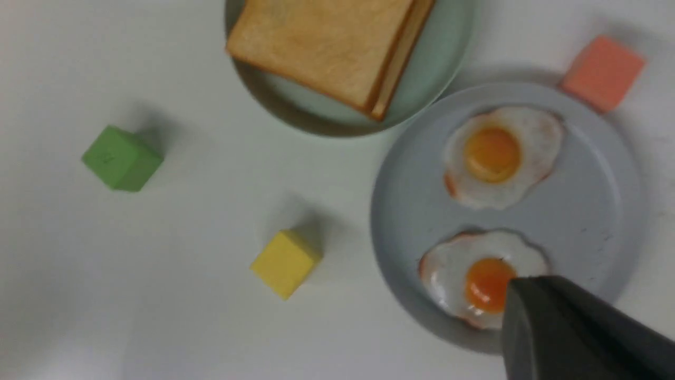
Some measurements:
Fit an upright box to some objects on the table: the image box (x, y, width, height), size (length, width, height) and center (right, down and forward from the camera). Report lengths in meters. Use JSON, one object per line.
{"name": "green cube", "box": [82, 126, 81, 66], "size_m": [0.040, 0.039, 0.035], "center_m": [-0.161, -0.023, 0.375]}

